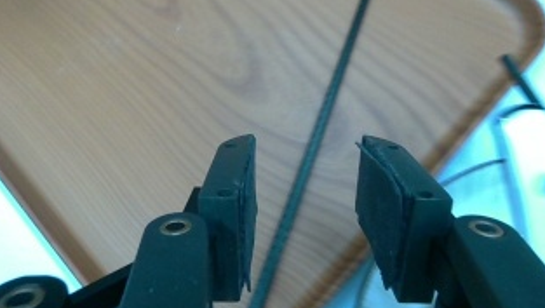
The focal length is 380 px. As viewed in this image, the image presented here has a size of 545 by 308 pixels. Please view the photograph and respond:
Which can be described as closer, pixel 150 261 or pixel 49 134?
pixel 150 261

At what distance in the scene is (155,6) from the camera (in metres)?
0.226

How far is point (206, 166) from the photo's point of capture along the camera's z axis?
7.33 inches

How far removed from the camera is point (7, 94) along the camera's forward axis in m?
0.207

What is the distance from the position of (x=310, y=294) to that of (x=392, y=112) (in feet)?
0.323

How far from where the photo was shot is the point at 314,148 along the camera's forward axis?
18.7cm

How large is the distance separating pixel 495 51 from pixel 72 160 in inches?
9.08

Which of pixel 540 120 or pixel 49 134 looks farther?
pixel 49 134

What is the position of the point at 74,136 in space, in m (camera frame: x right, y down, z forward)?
(-0.103, -0.009, 0.196)

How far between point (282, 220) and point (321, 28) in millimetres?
111

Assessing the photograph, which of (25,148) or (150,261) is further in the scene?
(25,148)

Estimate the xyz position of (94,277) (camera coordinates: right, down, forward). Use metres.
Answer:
(-0.079, 0.055, 0.168)

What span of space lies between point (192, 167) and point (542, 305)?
15.5cm

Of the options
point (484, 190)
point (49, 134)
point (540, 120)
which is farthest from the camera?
point (49, 134)

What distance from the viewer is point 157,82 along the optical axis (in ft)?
0.675

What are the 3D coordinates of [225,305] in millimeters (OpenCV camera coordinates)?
(-20, 65, 163)

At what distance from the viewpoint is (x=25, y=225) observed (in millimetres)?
180

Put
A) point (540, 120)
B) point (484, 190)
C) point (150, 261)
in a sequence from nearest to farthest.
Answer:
point (150, 261) → point (540, 120) → point (484, 190)

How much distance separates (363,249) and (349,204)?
0.070 ft

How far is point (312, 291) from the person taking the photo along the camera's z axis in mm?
163

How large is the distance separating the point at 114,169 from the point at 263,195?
7.6cm

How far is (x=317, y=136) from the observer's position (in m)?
0.189

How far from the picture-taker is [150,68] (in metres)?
0.209
